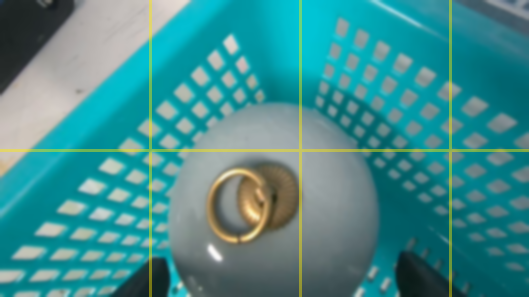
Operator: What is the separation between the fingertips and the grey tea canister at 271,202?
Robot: 3.2 cm
